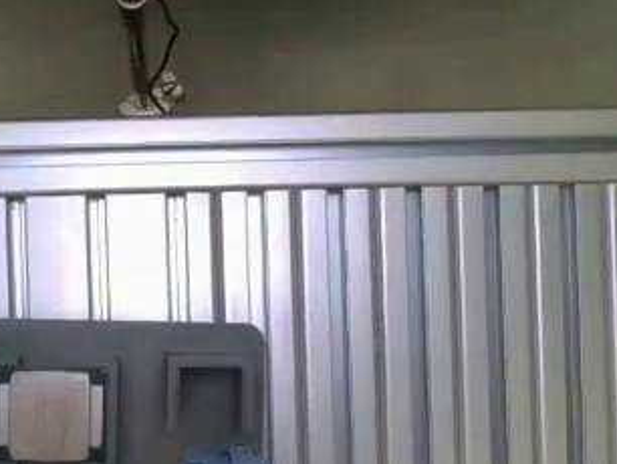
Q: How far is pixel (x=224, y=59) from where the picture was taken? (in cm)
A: Looking through the camera, pixel (x=224, y=59) is about 127.0 centimeters away.
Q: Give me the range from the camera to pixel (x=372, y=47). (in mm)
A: The depth of pixel (x=372, y=47) is 1317 millimeters.
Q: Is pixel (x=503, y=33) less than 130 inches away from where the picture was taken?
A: Yes.
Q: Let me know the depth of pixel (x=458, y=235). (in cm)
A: Pixel (x=458, y=235) has a depth from the camera of 41.9 centimeters.
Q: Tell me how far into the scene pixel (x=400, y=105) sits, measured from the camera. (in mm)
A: Pixel (x=400, y=105) sits 1315 millimeters from the camera.
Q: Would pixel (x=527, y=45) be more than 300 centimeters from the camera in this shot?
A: No.
